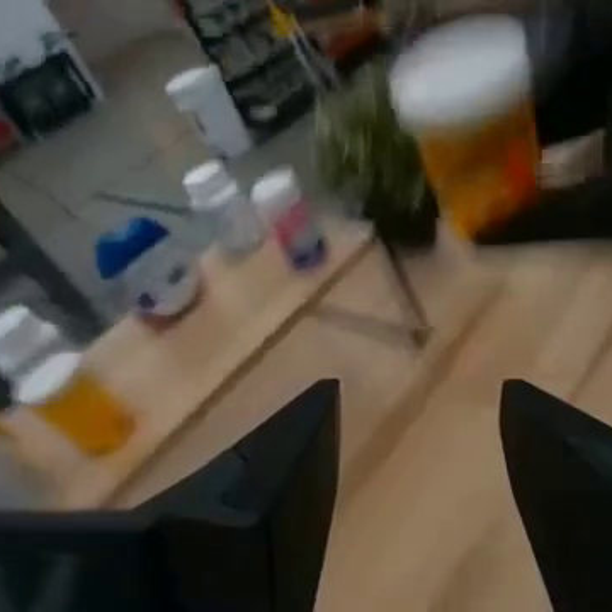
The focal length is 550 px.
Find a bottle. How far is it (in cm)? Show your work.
Pixel: (283, 206)
Endpoints: (267, 173), (311, 267)
Size in pixels = sqrt((311 - 267)^2 + (267 - 173)^2) = 104 px
Actual size ≈ 8.7 cm
Depth = focal length * actual size / size in pixels = 550 * 8.7 / 104 = 46.0 cm
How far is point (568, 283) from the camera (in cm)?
59.5
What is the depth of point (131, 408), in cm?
40.6
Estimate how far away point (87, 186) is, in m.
3.900
